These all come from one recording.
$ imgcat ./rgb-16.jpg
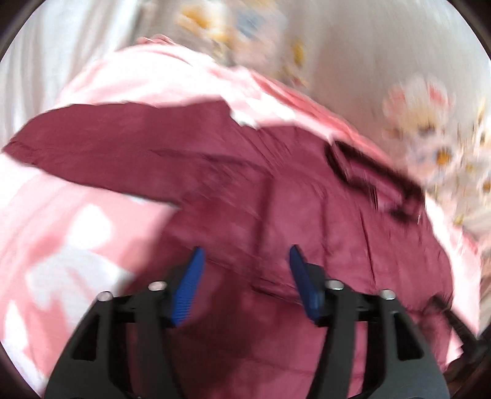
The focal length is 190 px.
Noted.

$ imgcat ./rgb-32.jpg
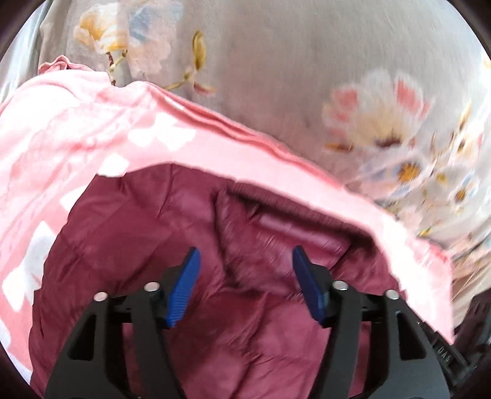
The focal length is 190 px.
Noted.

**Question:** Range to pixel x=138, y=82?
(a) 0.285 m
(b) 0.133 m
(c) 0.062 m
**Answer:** (a)

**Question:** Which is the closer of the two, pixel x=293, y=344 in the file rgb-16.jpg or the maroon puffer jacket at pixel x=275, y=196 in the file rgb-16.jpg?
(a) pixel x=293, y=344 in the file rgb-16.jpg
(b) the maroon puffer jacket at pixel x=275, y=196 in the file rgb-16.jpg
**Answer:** (a)

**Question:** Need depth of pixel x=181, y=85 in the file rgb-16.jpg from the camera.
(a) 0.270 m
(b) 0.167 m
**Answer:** (a)

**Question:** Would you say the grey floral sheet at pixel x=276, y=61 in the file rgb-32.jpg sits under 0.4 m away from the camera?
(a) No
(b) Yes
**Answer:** (b)

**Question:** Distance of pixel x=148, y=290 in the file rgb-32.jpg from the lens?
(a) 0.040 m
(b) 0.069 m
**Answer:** (b)

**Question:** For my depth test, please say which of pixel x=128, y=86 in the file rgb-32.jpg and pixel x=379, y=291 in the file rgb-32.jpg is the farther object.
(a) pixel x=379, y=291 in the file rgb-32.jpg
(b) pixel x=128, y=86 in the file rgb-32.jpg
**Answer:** (b)

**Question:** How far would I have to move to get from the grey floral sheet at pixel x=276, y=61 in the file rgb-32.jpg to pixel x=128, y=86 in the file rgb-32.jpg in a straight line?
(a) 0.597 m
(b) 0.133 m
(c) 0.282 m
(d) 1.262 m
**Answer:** (c)

